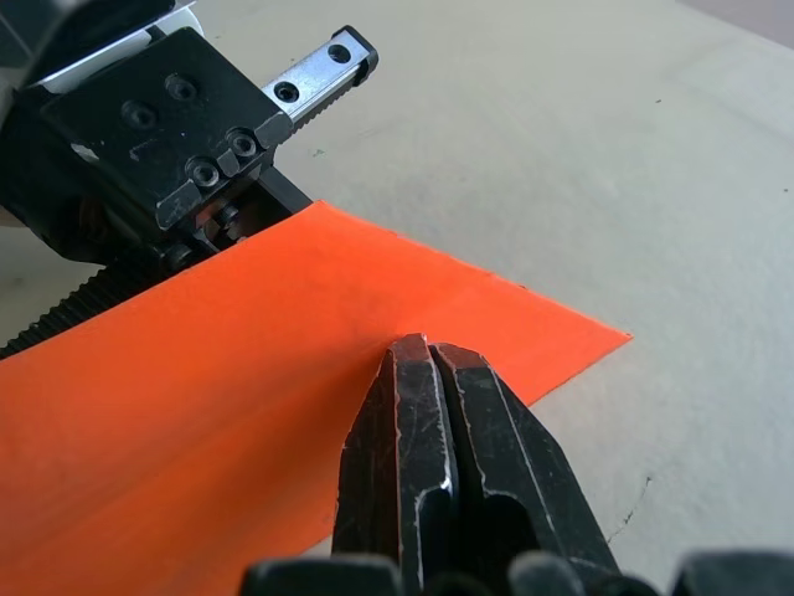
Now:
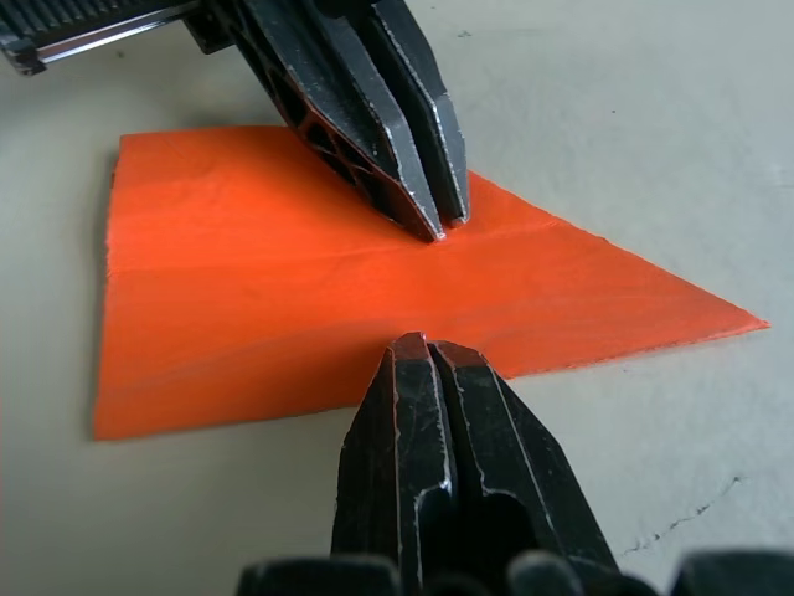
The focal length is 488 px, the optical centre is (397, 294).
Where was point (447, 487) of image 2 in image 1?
on the gripper
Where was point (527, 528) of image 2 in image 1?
on the gripper
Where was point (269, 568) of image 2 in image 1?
on the gripper
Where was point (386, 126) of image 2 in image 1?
moved
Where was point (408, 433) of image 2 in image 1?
on the gripper
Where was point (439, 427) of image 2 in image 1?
on the gripper
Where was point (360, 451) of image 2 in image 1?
on the gripper
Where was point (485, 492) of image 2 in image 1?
on the gripper
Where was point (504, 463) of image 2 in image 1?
on the gripper
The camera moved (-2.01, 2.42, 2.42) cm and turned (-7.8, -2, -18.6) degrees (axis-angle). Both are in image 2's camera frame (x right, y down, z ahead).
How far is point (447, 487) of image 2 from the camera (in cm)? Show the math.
Match in image 1: it moves with the camera, so can't triangulate
Depth ≈ 5.9 cm
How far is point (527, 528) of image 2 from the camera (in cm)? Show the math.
Match in image 1: it moves with the camera, so can't triangulate
Depth ≈ 5.6 cm
